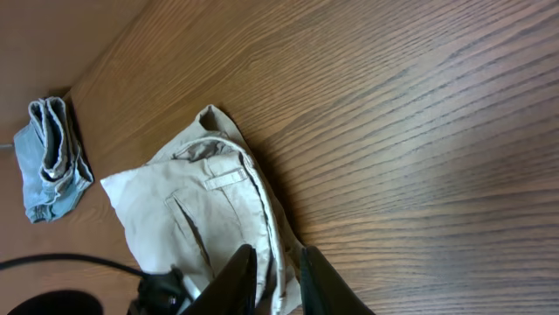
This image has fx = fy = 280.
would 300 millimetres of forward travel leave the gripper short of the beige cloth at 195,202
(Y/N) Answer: N
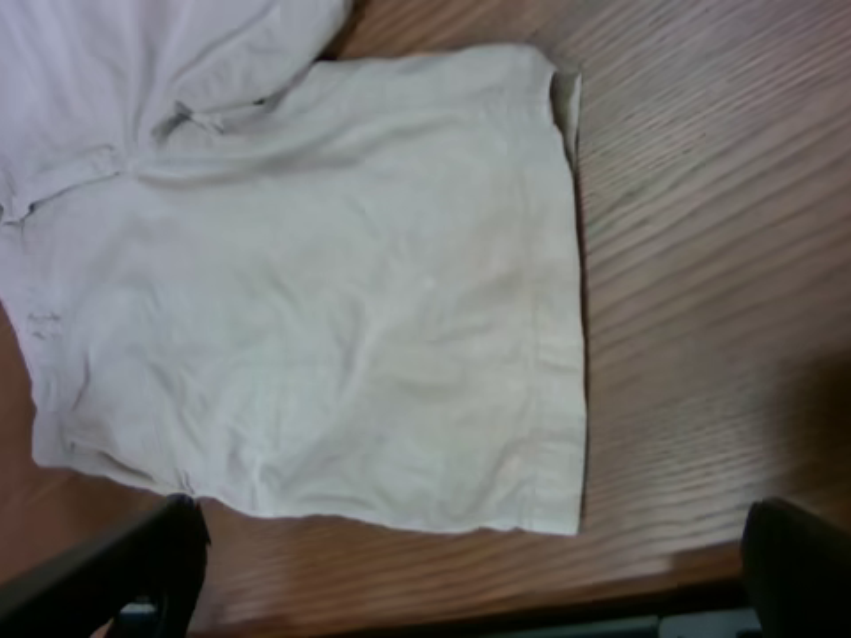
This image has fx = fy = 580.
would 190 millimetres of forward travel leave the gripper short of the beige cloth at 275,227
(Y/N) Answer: Y
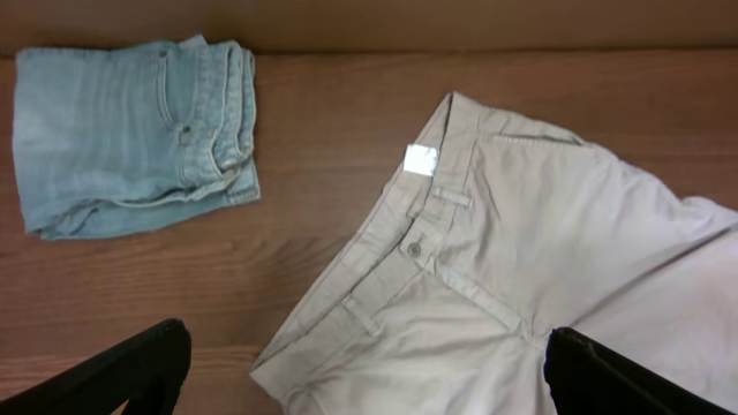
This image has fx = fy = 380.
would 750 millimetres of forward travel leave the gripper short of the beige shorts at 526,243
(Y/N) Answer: N
